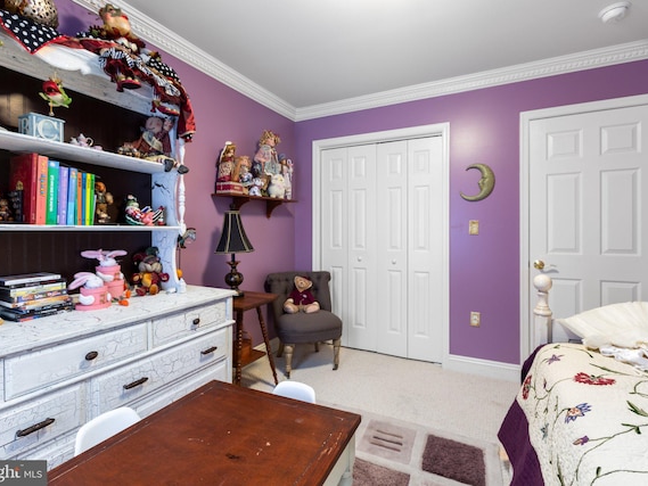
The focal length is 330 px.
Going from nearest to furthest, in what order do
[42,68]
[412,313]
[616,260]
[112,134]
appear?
[42,68] → [112,134] → [616,260] → [412,313]

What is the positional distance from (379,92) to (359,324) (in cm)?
226

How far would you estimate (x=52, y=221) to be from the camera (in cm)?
146

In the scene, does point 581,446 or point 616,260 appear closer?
point 581,446

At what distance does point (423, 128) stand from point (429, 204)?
27.1 inches

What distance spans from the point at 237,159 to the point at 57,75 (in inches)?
48.9

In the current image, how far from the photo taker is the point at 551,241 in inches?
100

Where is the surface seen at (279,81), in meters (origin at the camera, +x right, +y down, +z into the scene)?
(-0.38, -1.39, 2.85)

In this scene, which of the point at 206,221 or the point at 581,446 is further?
the point at 206,221

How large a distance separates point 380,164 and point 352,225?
67cm

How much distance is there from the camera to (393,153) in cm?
314

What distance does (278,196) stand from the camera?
2.99 m

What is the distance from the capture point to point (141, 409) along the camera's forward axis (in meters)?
1.48

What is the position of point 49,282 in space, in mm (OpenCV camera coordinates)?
(-1209, 176, 1496)

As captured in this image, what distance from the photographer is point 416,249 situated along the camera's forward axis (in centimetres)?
307

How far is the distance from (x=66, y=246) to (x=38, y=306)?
39 centimetres

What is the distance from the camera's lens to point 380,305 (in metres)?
3.25

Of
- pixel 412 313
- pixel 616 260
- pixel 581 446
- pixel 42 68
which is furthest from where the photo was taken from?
pixel 412 313

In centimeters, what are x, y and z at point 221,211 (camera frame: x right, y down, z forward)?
(-82, -26, 270)

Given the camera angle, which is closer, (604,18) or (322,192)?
(604,18)

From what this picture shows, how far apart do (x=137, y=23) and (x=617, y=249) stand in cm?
353

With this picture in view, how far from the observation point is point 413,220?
121 inches

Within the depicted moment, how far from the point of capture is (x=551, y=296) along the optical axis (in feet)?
8.36
